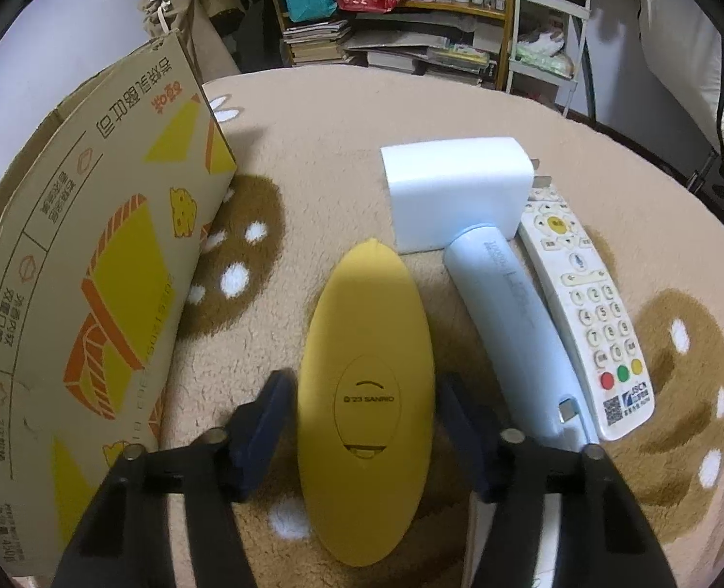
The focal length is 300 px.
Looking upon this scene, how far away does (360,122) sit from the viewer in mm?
193

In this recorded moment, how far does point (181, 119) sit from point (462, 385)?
176 mm

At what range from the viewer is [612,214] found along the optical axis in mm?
139

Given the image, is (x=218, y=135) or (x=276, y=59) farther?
(x=276, y=59)

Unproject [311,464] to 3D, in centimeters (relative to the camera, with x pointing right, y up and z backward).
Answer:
(-1.9, -6.5, -9.9)

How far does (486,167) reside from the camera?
0.334ft

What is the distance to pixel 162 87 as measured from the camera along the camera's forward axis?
0.089 m

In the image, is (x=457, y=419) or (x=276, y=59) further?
(x=276, y=59)

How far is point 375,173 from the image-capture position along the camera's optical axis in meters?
0.164

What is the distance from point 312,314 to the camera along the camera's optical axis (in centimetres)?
12.9

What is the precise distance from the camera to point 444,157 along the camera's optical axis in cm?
10.5

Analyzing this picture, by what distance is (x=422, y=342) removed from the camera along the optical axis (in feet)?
0.385

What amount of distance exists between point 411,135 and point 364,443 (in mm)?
184

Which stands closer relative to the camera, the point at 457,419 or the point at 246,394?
the point at 457,419

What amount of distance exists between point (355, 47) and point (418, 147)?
889 mm

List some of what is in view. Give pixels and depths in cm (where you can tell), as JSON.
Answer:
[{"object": "yellow oval case", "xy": [365, 391], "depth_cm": 10.9}, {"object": "box", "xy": [73, 279]}, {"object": "white remote", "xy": [592, 318], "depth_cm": 9.8}, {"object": "white adapter block", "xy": [457, 192], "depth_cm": 10.8}, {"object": "pale blue cylinder", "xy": [510, 328], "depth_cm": 10.1}]

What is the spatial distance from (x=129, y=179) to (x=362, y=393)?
0.129 metres

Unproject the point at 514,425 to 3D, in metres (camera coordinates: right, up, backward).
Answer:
(0.062, -0.053, -0.101)
